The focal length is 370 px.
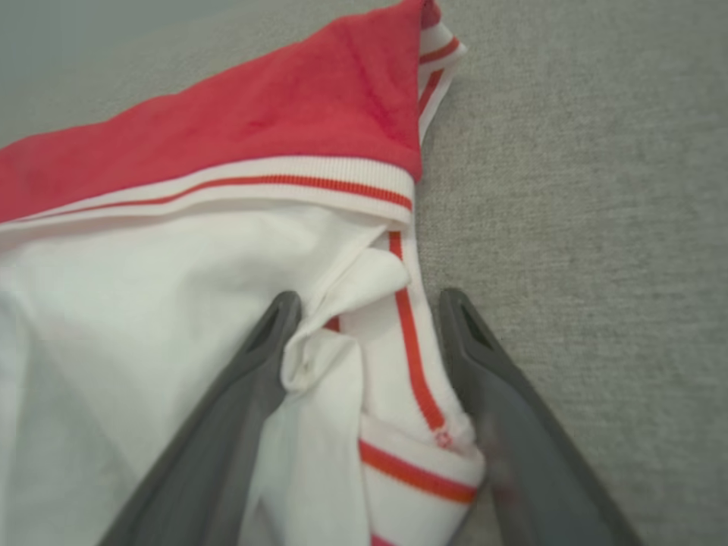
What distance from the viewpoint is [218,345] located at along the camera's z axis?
0.311 feet

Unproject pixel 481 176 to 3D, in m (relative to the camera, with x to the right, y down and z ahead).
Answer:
(0.035, -0.029, 0.113)

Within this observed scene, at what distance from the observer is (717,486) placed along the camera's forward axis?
0.07 meters

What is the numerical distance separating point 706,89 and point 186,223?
158 millimetres

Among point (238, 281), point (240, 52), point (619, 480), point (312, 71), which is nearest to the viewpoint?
point (619, 480)

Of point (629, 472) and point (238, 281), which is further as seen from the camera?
point (238, 281)

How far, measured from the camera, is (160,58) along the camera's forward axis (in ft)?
0.85

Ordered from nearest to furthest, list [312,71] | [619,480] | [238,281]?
[619,480] < [238,281] < [312,71]

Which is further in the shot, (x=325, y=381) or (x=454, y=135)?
(x=454, y=135)

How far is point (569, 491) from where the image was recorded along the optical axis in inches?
2.31

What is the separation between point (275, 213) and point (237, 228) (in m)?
0.01

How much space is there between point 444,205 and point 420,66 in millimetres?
53

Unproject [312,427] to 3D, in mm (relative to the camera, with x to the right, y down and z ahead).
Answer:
(-11, 34, 81)

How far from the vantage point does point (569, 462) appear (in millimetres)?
62

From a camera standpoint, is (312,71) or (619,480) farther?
(312,71)

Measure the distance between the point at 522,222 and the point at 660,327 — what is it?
0.04 meters

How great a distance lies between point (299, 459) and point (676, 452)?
0.07m

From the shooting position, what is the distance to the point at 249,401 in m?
0.08

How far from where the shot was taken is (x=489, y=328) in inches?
3.57

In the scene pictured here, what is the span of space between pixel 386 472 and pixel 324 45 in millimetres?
124

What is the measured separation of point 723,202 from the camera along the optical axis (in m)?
0.09

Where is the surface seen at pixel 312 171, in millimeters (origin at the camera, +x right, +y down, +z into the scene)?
(-15, -29, 105)

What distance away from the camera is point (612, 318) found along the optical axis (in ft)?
0.27
